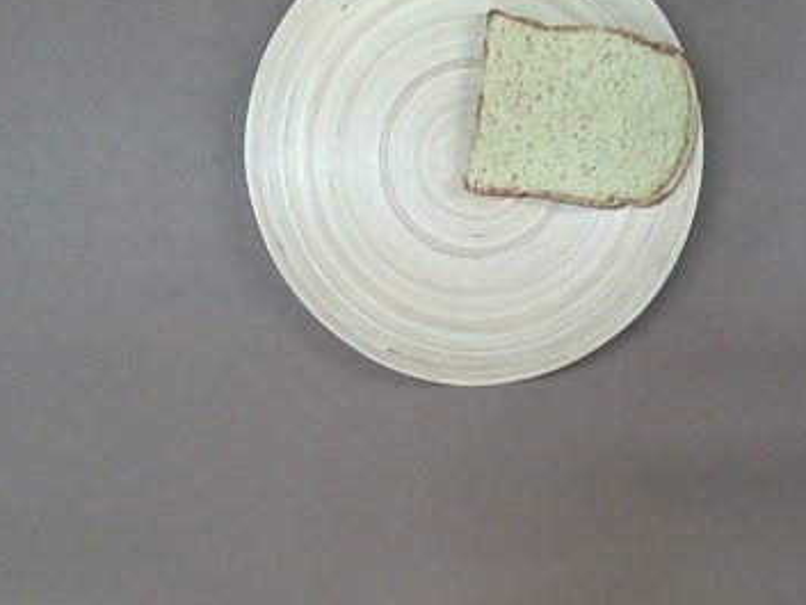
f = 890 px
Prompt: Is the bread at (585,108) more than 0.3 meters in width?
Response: no

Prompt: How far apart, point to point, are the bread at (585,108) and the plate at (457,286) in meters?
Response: 0.146 meters

